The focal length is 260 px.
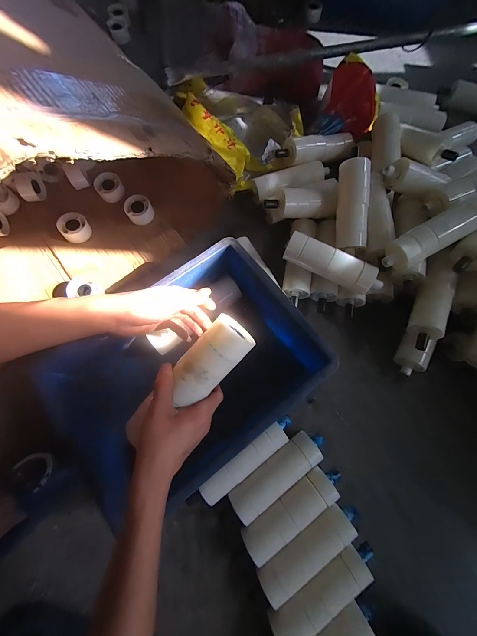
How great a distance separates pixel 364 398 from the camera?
22.00 inches

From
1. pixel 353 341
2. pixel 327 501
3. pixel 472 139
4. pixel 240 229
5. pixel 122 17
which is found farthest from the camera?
pixel 122 17

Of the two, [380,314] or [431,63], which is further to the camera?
[431,63]

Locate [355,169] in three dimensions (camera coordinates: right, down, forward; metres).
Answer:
(0.233, -0.295, 0.524)

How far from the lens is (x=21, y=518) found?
44.4 centimetres

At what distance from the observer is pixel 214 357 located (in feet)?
1.05

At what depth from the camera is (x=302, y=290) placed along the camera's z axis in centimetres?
56.5

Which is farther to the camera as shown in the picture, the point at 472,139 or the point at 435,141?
the point at 472,139

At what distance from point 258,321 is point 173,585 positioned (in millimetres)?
506

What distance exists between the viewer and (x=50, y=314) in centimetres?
30.5

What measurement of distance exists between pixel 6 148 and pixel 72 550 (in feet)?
1.97

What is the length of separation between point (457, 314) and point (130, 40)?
1.20m

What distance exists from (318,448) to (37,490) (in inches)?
18.75

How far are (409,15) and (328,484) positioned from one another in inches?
55.81

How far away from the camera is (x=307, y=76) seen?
2.355ft

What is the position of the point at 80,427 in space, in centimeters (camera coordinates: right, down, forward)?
(-32.5, 22.4, 54.3)

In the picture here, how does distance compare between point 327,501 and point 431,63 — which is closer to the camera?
point 327,501

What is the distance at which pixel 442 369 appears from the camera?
565 millimetres

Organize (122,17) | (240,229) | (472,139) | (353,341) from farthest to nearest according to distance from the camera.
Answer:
(122,17) > (472,139) > (240,229) > (353,341)

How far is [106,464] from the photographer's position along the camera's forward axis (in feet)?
1.33

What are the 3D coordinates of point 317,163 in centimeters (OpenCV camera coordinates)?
(19.4, -38.0, 65.1)

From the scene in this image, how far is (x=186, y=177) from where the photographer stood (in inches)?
25.41

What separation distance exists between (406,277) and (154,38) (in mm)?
1034
